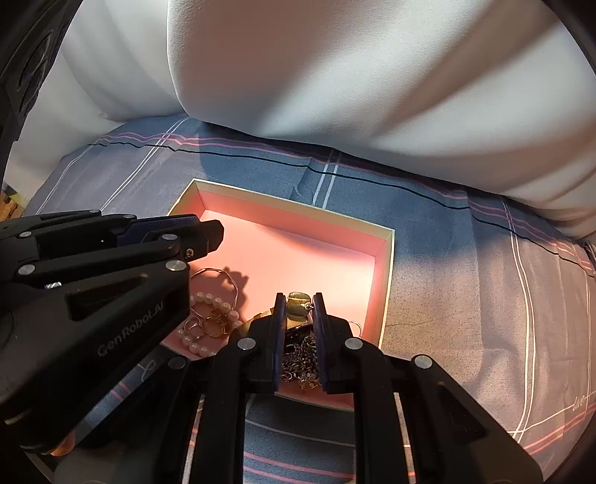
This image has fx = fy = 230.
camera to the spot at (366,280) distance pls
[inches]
Approximately 8.3 inches
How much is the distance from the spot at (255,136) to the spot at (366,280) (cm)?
Approximately 23.8 centimeters
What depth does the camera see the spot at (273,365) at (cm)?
Approximately 7.1 centimeters
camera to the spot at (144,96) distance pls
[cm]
Approximately 31.2 centimeters
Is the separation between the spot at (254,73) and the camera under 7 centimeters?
No
